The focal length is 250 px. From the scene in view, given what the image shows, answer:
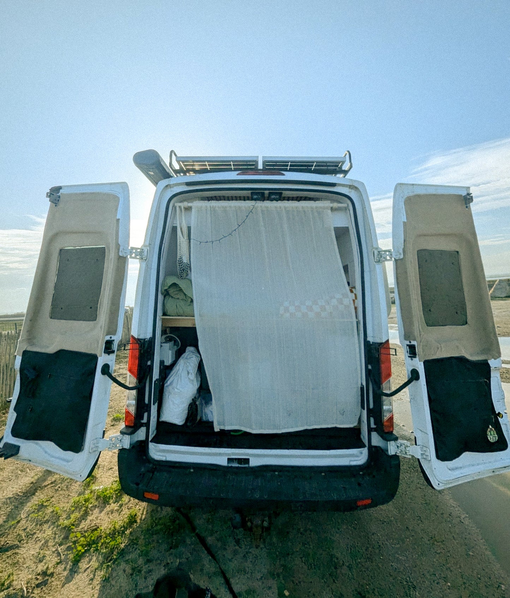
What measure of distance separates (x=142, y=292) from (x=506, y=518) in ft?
10.7

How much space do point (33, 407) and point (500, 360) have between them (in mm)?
3045

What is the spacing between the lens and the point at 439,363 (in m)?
1.62

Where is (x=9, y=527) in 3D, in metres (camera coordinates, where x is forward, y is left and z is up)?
(1.96, 1.89, -1.76)

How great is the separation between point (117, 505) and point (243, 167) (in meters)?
3.07

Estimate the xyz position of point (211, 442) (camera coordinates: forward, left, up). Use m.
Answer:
(1.97, 0.33, -1.11)

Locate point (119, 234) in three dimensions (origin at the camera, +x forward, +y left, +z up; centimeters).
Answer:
(176, 94, 45)

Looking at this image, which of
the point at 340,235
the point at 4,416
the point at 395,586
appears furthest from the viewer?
the point at 4,416

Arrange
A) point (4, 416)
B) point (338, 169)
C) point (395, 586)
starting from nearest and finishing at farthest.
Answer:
point (395, 586) → point (338, 169) → point (4, 416)

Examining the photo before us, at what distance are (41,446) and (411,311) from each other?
8.41 feet

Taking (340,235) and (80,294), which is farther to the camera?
(340,235)

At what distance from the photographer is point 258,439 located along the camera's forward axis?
2.05 m

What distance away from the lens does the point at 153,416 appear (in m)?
1.95

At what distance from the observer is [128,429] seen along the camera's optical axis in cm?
174

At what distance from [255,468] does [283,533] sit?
59 centimetres

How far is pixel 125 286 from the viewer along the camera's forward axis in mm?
1774

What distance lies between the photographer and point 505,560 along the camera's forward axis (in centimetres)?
168

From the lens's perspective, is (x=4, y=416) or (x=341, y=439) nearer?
(x=341, y=439)

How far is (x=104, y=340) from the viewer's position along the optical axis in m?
1.66

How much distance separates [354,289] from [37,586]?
3053 mm

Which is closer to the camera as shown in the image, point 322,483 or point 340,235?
point 322,483

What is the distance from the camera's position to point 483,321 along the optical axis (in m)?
1.69

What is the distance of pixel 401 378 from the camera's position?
15.6 feet
